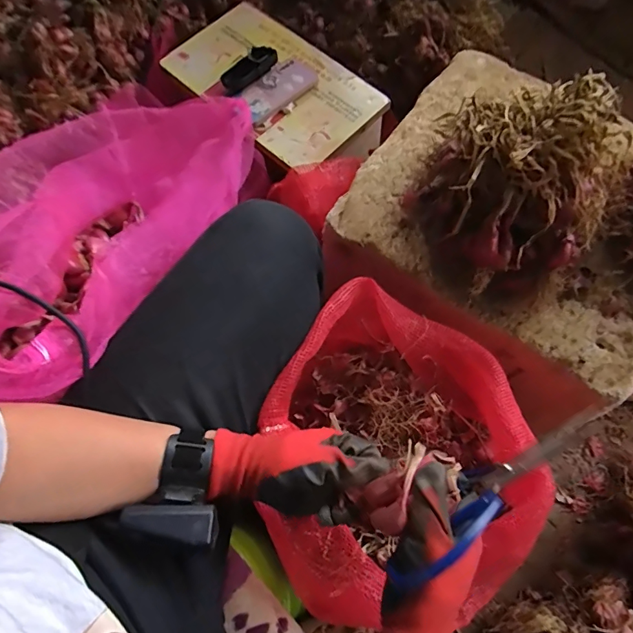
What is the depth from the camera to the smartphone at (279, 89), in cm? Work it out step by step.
Edges: (251, 119), (314, 71)
Real span across the line of sight ≈ 14.2 cm
Span in pixels = √((314 - 251)² + (119 - 71)²) = 79 px
Focal length ≈ 430 px
Depth = focal length × real span / span in pixels = 430 × 14.2 / 79 = 77.3 cm
